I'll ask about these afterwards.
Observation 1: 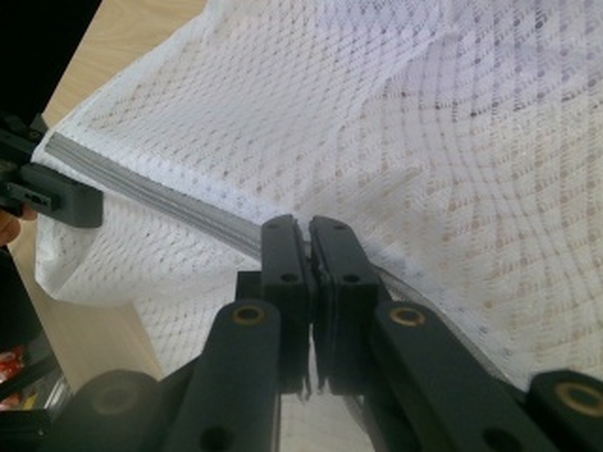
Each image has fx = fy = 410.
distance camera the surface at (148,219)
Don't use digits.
sixteen centimetres
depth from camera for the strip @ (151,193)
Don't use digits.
fifteen centimetres
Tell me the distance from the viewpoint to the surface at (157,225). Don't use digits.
sixteen centimetres
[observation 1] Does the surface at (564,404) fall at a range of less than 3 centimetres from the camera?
no
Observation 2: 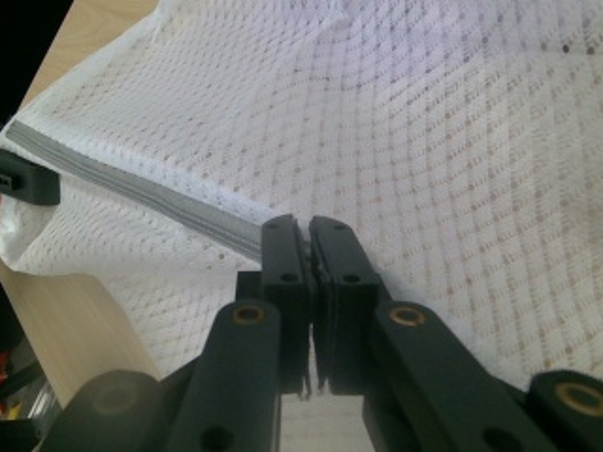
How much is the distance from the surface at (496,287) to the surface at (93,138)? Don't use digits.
seventeen centimetres
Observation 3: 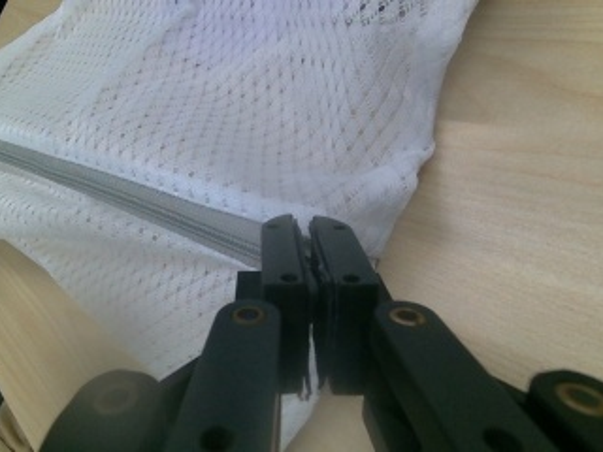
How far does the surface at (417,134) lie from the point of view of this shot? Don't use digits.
fifteen centimetres
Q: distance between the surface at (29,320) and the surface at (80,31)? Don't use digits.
nineteen centimetres
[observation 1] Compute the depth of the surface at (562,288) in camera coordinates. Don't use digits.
twelve centimetres
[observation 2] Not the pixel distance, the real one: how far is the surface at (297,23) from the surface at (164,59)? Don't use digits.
seven centimetres
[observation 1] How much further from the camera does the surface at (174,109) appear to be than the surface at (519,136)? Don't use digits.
four centimetres
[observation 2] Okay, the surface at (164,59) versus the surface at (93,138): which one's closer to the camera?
the surface at (93,138)
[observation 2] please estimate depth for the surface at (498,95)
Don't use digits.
fourteen centimetres
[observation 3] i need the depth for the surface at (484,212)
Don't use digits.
fourteen centimetres
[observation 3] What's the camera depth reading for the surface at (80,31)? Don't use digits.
twenty-five centimetres
